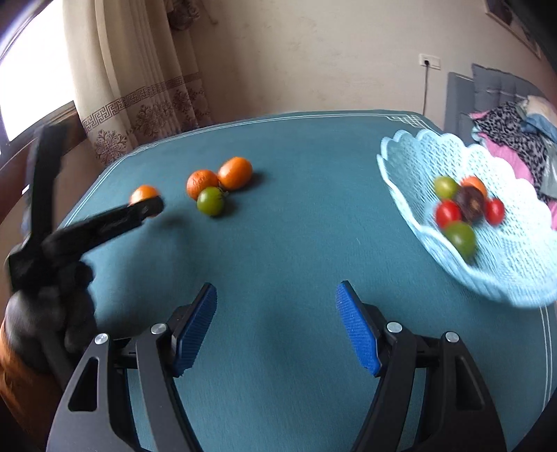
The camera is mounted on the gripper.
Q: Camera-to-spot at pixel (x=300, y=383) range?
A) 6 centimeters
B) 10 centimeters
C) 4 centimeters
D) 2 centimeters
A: B
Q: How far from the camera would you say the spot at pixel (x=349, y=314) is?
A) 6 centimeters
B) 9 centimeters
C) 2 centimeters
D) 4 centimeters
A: B
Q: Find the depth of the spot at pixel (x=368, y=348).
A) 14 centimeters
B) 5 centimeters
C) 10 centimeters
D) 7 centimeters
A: D
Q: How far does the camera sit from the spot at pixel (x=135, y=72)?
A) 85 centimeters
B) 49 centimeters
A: B
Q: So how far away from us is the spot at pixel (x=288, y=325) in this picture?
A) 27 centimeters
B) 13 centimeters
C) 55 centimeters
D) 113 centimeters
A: B
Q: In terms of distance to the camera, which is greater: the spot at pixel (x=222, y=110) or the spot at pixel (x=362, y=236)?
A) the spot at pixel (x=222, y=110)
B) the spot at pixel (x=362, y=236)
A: A
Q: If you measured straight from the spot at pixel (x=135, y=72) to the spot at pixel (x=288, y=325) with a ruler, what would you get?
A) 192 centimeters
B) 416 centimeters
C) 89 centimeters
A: C
